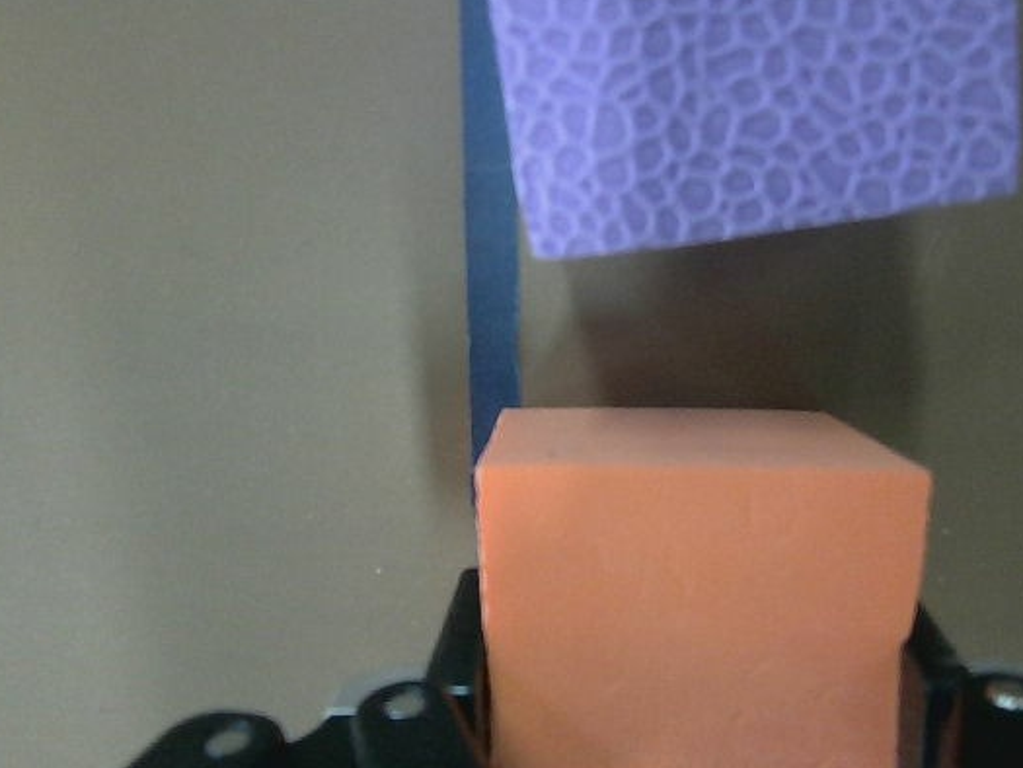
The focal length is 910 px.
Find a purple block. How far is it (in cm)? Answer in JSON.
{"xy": [718, 82], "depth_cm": 10.3}
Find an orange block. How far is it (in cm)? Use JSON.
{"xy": [700, 574], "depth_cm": 12.5}
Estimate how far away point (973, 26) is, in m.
0.10
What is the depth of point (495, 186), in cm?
17.0
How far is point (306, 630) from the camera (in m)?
0.19
